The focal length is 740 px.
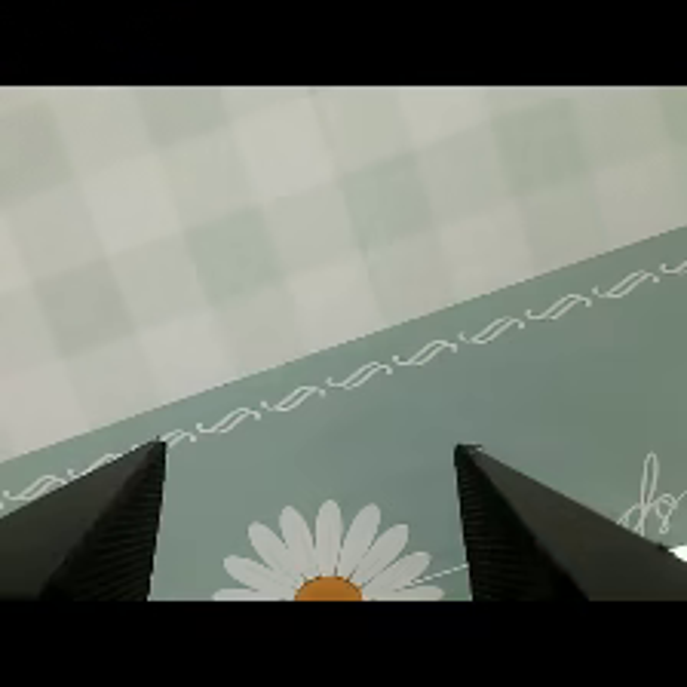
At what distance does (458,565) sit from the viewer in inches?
15.15

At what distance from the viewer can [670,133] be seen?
1.153ft

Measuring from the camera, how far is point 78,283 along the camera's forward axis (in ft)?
1.170

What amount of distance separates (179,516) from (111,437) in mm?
53

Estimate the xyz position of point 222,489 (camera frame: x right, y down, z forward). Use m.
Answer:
(-0.050, 0.068, 0.376)

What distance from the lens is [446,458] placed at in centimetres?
37.7

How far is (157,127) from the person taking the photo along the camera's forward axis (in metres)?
0.345

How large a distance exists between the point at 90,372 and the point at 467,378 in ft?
0.618

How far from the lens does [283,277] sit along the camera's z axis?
14.26 inches

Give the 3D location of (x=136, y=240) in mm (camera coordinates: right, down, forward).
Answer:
(-88, -55, 354)

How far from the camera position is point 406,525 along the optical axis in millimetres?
383

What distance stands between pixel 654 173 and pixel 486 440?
6.04 inches

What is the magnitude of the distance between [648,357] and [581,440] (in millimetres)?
53

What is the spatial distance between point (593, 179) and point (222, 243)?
0.596ft

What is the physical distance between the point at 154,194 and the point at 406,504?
19.9cm

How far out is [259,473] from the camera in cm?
37.7

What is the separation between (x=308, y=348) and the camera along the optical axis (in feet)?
1.210

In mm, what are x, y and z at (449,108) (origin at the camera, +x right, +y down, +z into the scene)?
(61, -117, 349)
